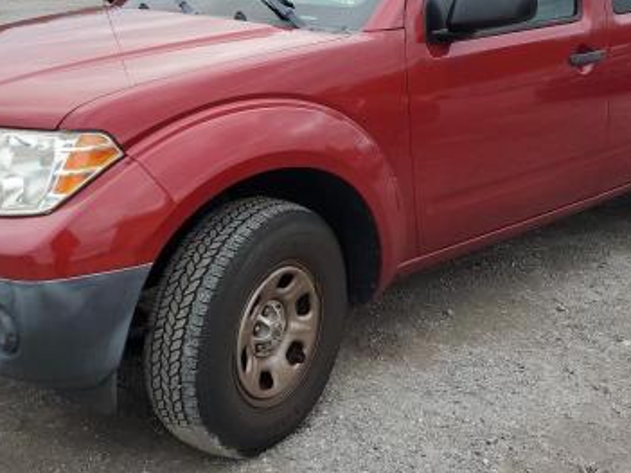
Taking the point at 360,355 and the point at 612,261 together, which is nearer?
the point at 360,355

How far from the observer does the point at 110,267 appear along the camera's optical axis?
7.98 feet

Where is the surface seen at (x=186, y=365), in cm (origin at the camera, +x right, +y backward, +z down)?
(-36, -262, 36)

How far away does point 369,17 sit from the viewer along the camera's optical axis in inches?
122

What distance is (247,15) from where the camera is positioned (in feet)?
10.9

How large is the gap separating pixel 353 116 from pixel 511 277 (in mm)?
1731

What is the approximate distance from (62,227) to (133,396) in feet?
3.79

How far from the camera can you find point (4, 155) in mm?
2451

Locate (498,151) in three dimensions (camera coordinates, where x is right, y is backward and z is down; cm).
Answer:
(69, -348, -32)

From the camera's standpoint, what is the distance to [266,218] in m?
2.72

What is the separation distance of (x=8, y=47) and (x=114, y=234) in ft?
3.43

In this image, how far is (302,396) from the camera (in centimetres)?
303

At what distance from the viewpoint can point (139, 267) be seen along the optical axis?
2483mm

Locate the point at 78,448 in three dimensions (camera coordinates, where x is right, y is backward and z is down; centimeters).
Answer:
(-75, -304, 67)

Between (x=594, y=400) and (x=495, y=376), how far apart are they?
1.17 feet

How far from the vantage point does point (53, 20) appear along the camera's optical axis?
3.68 m

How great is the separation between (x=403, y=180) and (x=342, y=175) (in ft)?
1.05

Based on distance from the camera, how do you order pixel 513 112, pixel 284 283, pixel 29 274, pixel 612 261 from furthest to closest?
pixel 612 261, pixel 513 112, pixel 284 283, pixel 29 274

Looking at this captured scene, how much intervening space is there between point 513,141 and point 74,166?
1.77 m

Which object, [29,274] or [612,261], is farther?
[612,261]

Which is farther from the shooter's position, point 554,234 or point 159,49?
point 554,234

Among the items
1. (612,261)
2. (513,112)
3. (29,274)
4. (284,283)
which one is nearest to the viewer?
(29,274)

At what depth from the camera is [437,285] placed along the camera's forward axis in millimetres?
4321
